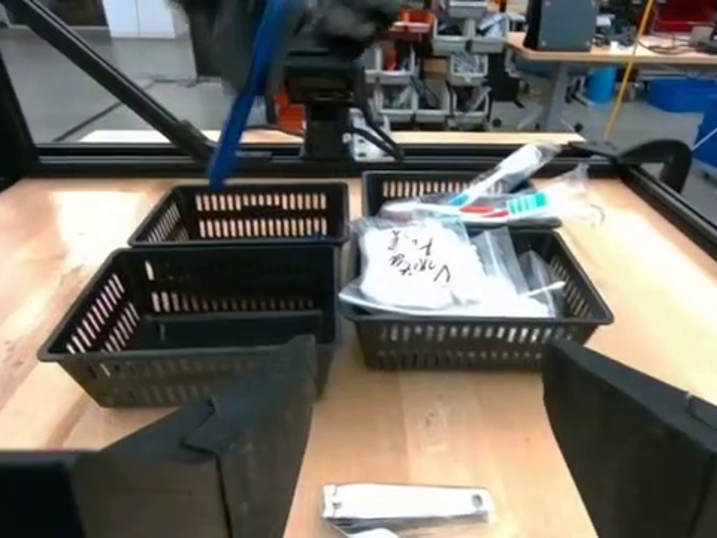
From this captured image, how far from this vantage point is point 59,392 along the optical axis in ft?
0.976

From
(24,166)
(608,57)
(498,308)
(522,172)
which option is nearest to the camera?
(498,308)

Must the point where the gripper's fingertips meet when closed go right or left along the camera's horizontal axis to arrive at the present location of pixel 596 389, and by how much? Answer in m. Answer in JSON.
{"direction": "right", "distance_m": 0.025}

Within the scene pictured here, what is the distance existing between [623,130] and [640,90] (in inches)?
31.92

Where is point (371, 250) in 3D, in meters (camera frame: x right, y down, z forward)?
(0.008, -0.012, 0.303)

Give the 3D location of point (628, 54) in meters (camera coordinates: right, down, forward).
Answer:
(1.085, -0.862, 1.872)

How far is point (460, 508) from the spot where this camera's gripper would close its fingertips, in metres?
0.160

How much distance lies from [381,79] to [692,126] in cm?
264.5

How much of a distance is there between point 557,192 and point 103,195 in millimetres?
468

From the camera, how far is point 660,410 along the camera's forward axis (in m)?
0.066

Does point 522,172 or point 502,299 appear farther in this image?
point 522,172

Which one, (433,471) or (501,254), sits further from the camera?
(501,254)

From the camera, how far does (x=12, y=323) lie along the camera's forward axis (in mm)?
352

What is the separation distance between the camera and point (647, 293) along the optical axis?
38.0 cm

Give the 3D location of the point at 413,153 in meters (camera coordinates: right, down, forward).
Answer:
(0.070, -0.146, 0.607)

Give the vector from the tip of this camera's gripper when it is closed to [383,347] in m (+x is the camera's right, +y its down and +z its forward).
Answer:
(0.000, 0.029, 0.183)

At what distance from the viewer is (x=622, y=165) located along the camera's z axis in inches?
22.53

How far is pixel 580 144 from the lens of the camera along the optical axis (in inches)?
24.30

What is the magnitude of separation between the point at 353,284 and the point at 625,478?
225mm

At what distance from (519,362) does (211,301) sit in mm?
219

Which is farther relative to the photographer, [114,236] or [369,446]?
[114,236]

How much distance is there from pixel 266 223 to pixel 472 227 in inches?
7.44

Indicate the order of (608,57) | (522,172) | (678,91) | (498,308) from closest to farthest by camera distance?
(498,308) → (522,172) → (608,57) → (678,91)

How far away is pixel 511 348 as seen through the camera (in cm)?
28.8

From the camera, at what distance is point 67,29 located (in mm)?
508

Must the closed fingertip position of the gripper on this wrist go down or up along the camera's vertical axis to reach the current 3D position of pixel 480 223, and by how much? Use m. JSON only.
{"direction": "up", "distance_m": 0.053}

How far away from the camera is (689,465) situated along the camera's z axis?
0.059 m
